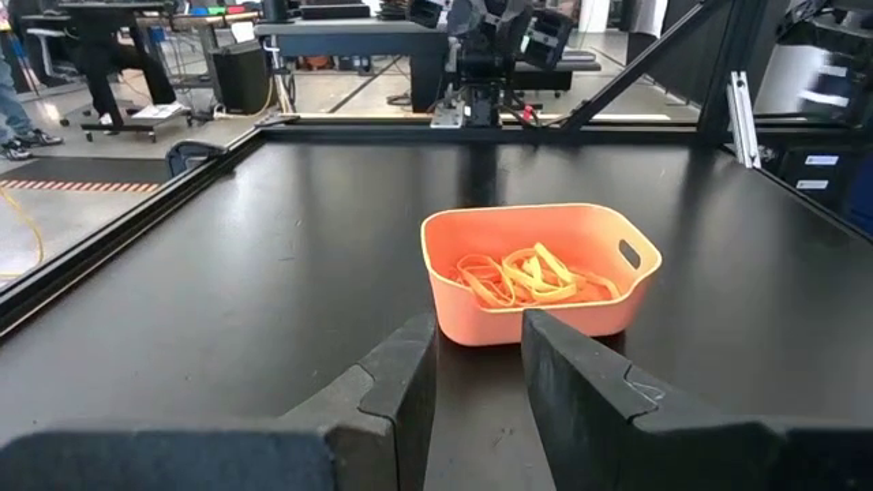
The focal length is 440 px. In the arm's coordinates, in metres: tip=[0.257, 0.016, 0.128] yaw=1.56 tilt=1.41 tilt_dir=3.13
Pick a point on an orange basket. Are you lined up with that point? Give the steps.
Orange basket: pixel (489, 325)
Going straight down, the gripper lands: below the picture
Gap right in the picture ≈ 0.019 m
Gap up in the picture ≈ 0.135 m
Picture right, in the arm's axes = (cos(yaw), sin(yaw)) = (cos(1.56), sin(1.56)) = (0.011, 1.000)
Picture up, in the arm's axes = (-sin(yaw), cos(yaw)) = (-1.000, 0.011)
Move = gap right × picture right + gap up × picture up = 0.019 × (0.011, 1.000) + 0.135 × (-1.000, 0.011) = (-0.135, 0.020) m
Target = tip + move = (0.257, 0.016) + (-0.135, 0.020) = (0.122, 0.036) m
Distance to move = √((-0.135)² + 0.020²) = 0.136 m
Lined up (within 0.02 m)? 0.136 ≥ 0.02, so no
